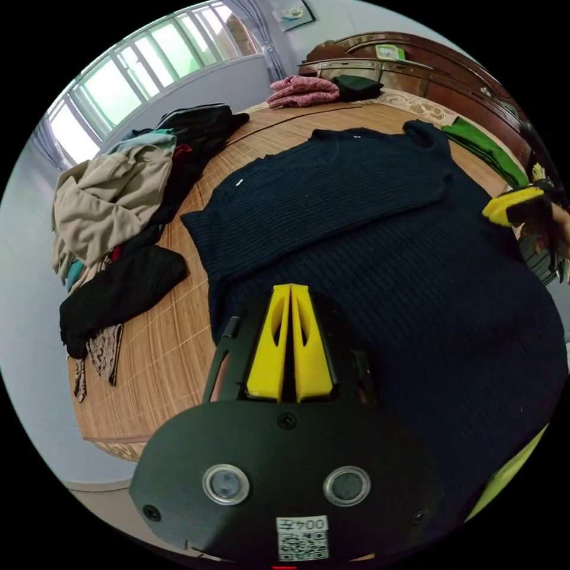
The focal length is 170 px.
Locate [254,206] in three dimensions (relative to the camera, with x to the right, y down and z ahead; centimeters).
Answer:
(-5.8, -15.0, 27.5)

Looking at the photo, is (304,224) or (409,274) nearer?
(409,274)

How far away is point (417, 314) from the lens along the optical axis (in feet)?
0.49

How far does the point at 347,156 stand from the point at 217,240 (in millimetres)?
331

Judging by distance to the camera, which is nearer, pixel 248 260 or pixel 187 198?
pixel 248 260

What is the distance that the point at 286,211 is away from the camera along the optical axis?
0.25 meters

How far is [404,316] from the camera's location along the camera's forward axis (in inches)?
6.01

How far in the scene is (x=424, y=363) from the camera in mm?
129

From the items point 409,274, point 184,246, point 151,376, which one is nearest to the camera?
point 409,274

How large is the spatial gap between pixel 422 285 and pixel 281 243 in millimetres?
187

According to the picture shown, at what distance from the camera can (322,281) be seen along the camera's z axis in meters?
0.19

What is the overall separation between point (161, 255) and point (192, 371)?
0.753 ft

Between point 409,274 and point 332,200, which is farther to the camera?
point 332,200

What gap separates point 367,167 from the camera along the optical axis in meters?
0.26

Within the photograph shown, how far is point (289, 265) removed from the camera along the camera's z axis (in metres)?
0.21

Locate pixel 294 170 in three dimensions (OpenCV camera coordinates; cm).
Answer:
(1.6, -25.5, 30.4)

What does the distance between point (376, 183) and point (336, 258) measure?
0.18m

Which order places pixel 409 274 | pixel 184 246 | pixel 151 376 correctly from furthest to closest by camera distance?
pixel 184 246, pixel 151 376, pixel 409 274

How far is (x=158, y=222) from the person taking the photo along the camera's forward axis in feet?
1.23

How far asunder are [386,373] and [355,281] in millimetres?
105

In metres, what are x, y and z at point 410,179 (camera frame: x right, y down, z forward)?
(0.232, -0.209, 0.221)

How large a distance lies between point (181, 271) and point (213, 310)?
0.12 metres

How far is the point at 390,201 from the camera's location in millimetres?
211
